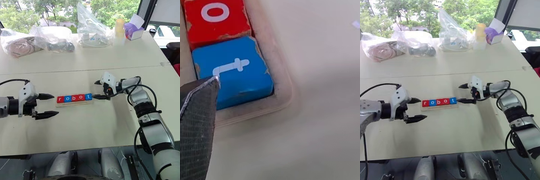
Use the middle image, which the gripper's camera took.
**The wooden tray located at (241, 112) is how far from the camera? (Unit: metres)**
~0.119 metres.

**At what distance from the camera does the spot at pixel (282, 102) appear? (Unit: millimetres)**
~122 millimetres.

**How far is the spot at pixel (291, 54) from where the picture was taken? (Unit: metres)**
~0.139 metres.

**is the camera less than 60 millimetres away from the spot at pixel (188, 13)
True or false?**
False.

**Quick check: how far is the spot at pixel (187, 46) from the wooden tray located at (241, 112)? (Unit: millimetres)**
~46 millimetres.

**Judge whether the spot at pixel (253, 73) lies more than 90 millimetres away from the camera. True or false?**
True.

